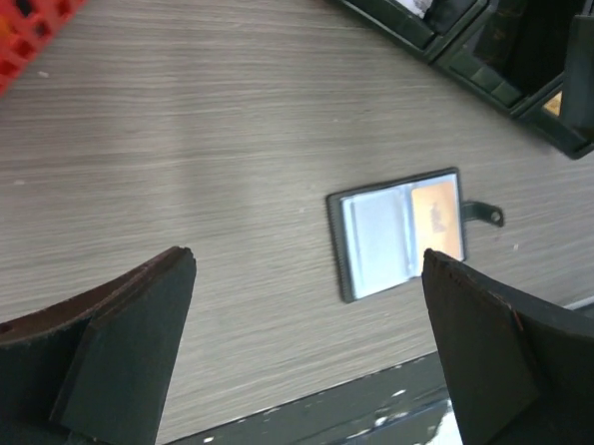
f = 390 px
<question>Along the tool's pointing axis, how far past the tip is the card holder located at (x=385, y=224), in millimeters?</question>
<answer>about 144 mm</answer>
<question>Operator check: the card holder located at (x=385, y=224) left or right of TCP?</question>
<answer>right</answer>
